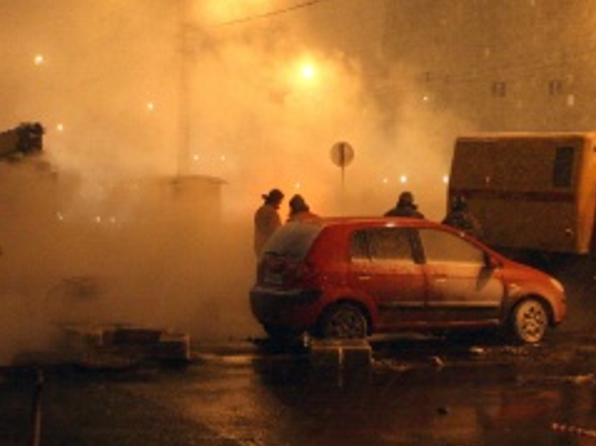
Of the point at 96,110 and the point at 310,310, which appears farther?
the point at 96,110

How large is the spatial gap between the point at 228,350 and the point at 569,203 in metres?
6.98

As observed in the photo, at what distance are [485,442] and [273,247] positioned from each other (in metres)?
4.93

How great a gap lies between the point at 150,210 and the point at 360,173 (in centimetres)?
1981

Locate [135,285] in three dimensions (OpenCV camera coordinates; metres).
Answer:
(-2.85, 1.09, 19.21)

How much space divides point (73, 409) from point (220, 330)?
205 inches

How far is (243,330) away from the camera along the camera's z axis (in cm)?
1448

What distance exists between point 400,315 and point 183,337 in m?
2.45

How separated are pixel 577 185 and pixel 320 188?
28.0m

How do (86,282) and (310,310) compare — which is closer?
(310,310)

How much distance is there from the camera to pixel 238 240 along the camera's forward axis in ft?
101

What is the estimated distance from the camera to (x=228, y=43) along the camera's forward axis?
1852 inches

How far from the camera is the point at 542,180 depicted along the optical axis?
17.4m

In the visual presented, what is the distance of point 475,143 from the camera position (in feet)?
62.3

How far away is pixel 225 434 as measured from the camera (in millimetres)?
8331

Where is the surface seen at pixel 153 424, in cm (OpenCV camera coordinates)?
(-114, 161, 870)

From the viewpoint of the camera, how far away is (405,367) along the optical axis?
37.6 ft

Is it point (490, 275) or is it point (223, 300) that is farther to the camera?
point (223, 300)

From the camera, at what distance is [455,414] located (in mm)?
9006

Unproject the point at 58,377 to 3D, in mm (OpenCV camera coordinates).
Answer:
(-2353, 1523, 10887)

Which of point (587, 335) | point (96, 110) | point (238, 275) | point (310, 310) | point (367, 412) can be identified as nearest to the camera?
point (367, 412)

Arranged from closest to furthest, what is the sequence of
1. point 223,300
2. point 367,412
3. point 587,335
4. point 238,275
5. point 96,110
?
1. point 367,412
2. point 587,335
3. point 223,300
4. point 238,275
5. point 96,110

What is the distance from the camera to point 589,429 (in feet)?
27.4
